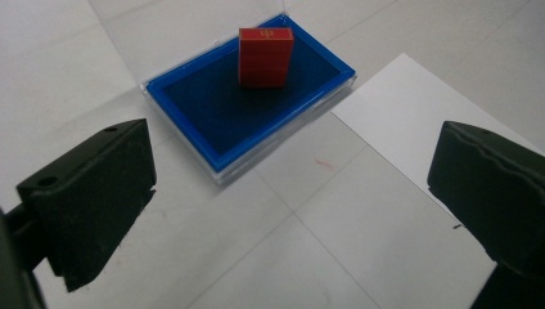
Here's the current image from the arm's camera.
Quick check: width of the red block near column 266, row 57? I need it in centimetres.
3.3

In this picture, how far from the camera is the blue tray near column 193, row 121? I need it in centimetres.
18.1

